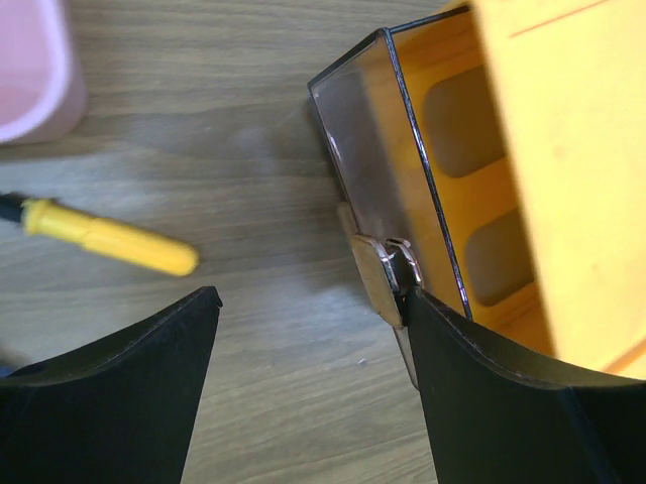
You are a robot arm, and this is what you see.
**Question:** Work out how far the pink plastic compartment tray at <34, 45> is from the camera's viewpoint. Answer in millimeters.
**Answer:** 188

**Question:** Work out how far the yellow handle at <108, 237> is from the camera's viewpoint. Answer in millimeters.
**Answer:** 201

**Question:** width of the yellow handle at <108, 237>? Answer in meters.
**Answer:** 0.02

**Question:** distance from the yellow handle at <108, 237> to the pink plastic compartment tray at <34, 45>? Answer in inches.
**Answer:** 4

